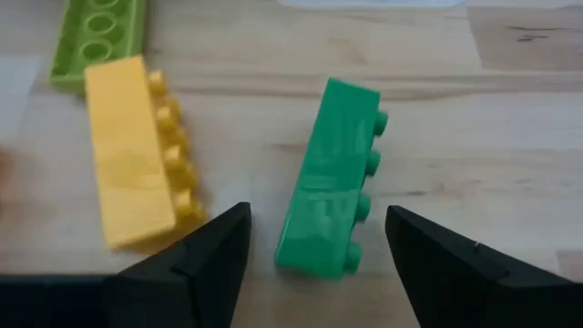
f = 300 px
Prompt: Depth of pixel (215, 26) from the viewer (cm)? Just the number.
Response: 15.3

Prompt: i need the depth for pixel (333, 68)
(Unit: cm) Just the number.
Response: 14.7

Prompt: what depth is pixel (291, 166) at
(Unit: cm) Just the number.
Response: 12.7

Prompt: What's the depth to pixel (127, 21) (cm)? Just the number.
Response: 13.9

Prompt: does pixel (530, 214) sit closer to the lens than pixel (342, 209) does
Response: No

